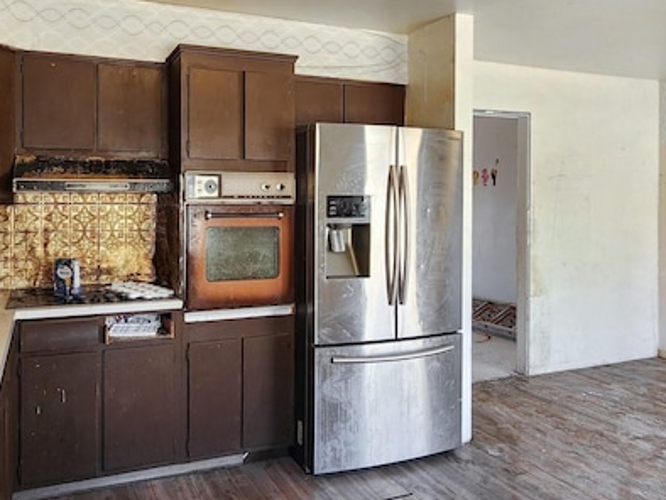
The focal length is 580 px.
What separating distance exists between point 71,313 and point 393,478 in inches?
75.7

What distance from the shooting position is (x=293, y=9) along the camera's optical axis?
3.49 m

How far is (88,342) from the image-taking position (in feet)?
9.21

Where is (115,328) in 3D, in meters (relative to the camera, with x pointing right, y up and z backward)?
(-1.15, -0.41, -2.94)

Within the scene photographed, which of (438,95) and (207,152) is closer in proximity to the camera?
(207,152)

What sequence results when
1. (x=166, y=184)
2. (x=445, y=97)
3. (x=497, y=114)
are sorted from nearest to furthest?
(x=166, y=184) → (x=445, y=97) → (x=497, y=114)

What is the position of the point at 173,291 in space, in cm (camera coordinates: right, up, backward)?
(-88, -23, -310)

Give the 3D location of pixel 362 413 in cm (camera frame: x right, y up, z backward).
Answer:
(15, -90, -324)

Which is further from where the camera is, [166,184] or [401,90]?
[401,90]

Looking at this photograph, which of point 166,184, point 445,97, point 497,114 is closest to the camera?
point 166,184

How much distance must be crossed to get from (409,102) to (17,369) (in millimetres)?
2966

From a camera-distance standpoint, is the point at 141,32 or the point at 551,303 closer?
the point at 141,32

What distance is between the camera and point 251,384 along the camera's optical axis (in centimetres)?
324

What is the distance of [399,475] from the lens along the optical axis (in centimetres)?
327

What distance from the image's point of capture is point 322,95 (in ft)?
12.6

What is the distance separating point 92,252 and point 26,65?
1109mm

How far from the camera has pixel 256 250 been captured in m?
3.21

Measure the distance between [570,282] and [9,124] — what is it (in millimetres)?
4567

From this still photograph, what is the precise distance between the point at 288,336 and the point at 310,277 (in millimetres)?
401

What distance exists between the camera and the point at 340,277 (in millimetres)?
3206

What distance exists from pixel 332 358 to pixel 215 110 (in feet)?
4.92

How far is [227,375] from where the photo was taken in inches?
125

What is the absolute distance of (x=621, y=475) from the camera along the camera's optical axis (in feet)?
11.1
